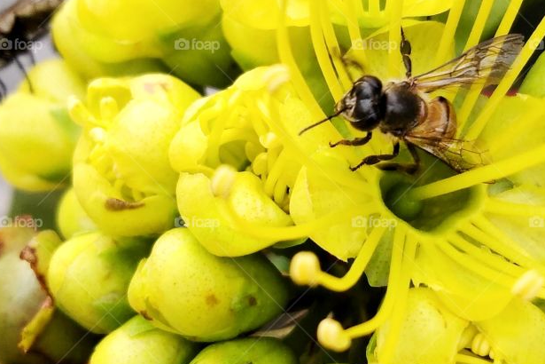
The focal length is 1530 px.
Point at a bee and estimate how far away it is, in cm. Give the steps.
Position in the image: (420, 106)
Endpoints: (331, 146), (523, 42)
Size in the image = √((523 - 331)² + (146 - 42)²) = 218 px
Real size ≈ 1.4 cm
Depth = focal length · real size / size in the image = 1530 · 1.4 / 218 = 9.8 cm
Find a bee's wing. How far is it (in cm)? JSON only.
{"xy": [472, 65], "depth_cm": 10.0}
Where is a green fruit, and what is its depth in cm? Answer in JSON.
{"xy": [206, 288], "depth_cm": 9.7}
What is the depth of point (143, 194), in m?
0.102
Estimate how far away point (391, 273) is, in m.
0.095
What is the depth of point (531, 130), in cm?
9.9
